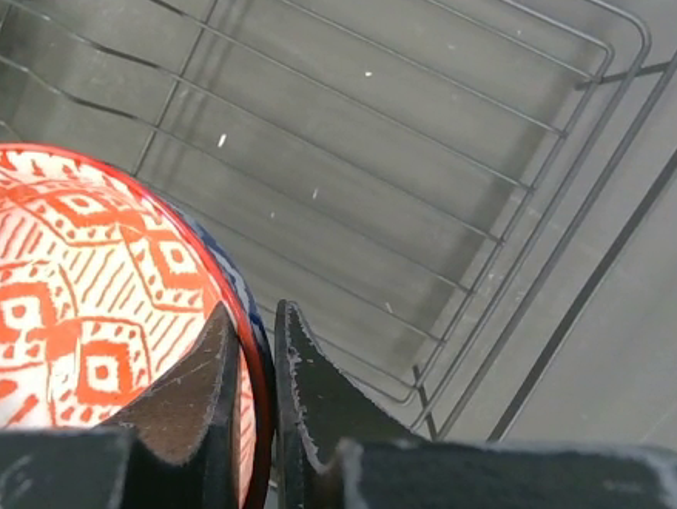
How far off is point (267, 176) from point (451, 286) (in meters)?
0.12

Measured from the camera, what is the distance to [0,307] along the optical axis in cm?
16.3

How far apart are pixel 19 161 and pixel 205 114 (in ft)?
0.70

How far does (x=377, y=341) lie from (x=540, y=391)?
0.09m

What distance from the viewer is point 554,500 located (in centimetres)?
3.3

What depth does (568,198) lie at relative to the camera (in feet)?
1.09

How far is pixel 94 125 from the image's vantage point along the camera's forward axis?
1.132 feet

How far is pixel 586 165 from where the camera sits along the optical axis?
0.33 meters

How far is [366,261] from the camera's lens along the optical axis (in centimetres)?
34.6

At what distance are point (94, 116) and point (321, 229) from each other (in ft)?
0.49

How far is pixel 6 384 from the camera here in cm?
16.3

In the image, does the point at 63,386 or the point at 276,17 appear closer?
the point at 63,386

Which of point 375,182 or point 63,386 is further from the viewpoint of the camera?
point 375,182

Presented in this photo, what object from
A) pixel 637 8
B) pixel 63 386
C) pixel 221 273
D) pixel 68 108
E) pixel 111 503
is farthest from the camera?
pixel 68 108

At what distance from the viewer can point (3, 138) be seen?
1.156ft

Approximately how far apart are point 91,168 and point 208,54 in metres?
0.23

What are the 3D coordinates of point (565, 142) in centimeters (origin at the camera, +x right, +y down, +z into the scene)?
(11.8, -5.9, 32.7)

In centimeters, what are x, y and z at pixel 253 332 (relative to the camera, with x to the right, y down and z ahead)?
(-1.7, 1.5, 11.7)

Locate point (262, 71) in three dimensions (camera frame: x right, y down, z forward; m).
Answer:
(-0.043, -0.102, 0.333)

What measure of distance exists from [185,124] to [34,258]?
0.636 feet

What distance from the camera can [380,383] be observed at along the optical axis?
0.36 metres

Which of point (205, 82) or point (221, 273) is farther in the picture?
point (205, 82)

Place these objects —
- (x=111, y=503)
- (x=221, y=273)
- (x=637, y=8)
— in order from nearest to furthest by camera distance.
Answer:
(x=111, y=503)
(x=221, y=273)
(x=637, y=8)
